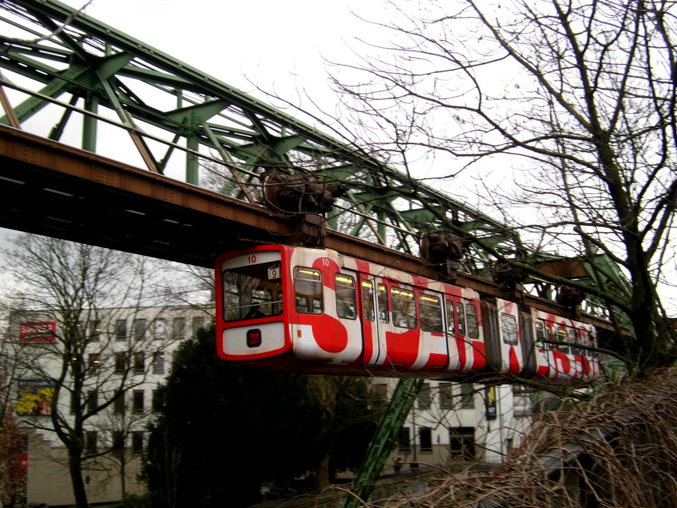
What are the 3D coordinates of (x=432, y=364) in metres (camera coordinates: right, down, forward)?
(1.95, 2.29, 14.02)

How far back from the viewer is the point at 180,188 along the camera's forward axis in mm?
10648

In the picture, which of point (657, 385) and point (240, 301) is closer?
point (657, 385)

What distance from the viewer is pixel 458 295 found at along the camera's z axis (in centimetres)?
1543

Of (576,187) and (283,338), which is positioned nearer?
(576,187)

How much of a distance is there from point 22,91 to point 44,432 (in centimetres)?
3833

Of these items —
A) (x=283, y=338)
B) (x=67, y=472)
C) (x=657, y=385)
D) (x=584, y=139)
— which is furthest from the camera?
(x=67, y=472)

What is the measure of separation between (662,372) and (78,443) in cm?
2327

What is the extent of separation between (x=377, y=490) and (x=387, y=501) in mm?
1478

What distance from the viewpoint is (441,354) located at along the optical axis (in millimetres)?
14320

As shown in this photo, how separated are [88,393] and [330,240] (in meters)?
18.0

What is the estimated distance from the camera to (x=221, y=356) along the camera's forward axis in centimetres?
1180

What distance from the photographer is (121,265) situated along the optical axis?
27281 millimetres

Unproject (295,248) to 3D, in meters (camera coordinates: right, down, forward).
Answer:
(-0.73, -0.10, 11.38)

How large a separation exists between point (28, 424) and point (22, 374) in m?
2.83

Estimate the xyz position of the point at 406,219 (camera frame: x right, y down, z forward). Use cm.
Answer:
(173, -88, 1702)

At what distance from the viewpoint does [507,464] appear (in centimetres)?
302

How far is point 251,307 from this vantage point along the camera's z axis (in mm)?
11539

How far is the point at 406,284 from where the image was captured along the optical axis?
13.8 m

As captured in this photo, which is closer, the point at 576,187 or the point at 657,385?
the point at 657,385

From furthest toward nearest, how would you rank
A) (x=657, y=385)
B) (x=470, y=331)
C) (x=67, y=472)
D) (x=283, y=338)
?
(x=67, y=472)
(x=470, y=331)
(x=283, y=338)
(x=657, y=385)

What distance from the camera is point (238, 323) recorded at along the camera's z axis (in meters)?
11.6

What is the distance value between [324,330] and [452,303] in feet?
15.4
